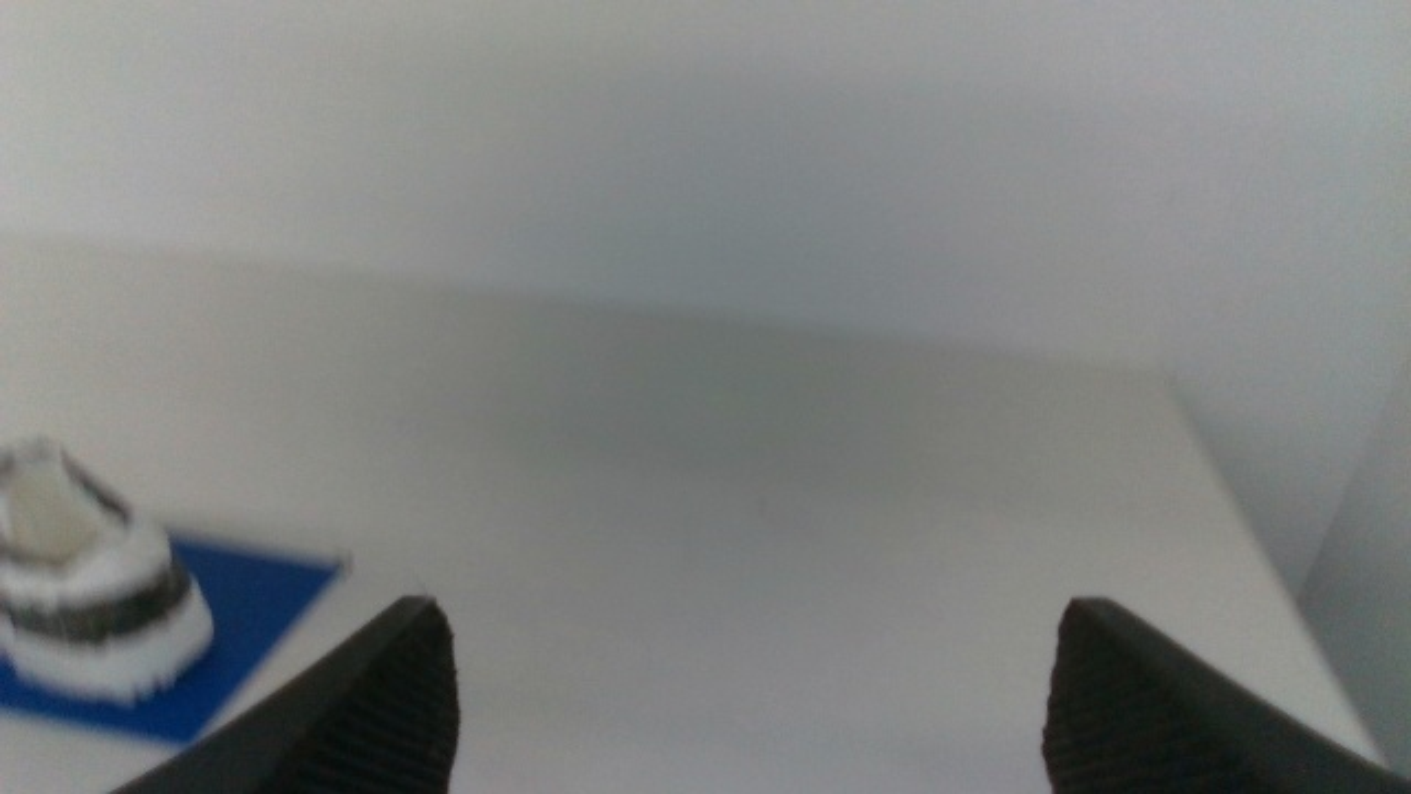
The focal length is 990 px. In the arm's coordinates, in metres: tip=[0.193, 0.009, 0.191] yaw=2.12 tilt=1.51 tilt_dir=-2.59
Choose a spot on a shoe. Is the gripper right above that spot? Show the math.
Shoe: pixel (104, 614)
Going straight down, the gripper lands: below the picture
Gap right in the picture ≈ -0.201 m
Gap up in the picture ≈ 0.172 m
Picture right, in the arm's axes = (cos(yaw), sin(yaw)) = (cos(2.12), sin(2.12)) = (-0.522, 0.853)
Picture up, in the arm's axes = (-sin(yaw), cos(yaw)) = (-0.853, -0.522)
Move = gap right × picture right + gap up × picture up = -0.201 × (-0.522, 0.853) + 0.172 × (-0.853, -0.522) = (-0.042, -0.261) m
Goal = tip + move = (0.193, 0.009) + (-0.042, -0.261) = (0.151, -0.252) m
Length of the move = √((-0.042)² + (-0.261)²) = 0.264 m
Lined up (within 0.02 m)? 0.264 ≥ 0.02, so no
